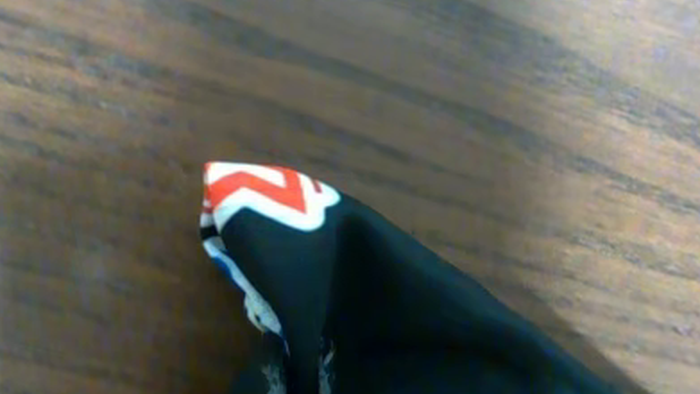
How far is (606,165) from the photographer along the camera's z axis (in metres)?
0.117

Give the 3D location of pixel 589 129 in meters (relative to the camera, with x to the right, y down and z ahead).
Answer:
(0.046, -0.013, 0.116)

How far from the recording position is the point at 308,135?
0.102 meters

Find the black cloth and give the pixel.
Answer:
(441,353)

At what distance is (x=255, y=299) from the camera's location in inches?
3.83

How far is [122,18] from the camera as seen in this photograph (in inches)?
3.70

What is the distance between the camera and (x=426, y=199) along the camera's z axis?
108mm

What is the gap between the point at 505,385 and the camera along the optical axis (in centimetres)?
11.3

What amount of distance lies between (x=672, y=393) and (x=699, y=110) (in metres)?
0.056

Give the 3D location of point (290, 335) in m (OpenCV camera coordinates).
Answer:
(-0.010, 0.022, 0.094)

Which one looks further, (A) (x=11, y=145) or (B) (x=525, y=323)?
(B) (x=525, y=323)

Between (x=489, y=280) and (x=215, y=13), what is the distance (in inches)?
2.71

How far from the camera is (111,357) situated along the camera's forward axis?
0.094 m

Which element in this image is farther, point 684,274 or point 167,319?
point 684,274

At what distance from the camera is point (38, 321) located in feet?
0.297

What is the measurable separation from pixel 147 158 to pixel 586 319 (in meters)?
0.086
